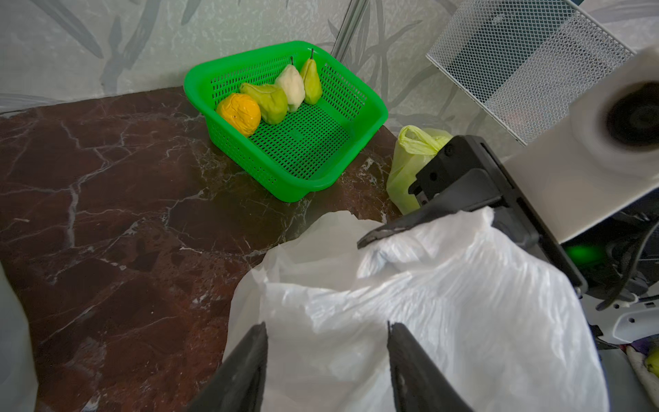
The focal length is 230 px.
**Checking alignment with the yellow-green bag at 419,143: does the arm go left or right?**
right

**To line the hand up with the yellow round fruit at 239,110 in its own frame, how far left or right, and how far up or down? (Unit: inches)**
left 5.9 inches / up 1.8 inches

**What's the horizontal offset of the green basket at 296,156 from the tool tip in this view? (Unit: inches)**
left 2.5 inches

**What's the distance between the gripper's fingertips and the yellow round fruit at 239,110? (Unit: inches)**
15.1 inches

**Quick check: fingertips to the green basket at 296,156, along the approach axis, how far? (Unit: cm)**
39.8 centimeters

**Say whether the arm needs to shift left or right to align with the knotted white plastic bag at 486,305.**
right

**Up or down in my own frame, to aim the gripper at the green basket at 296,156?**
down

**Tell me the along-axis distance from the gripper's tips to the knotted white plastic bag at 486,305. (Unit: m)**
0.009 meters

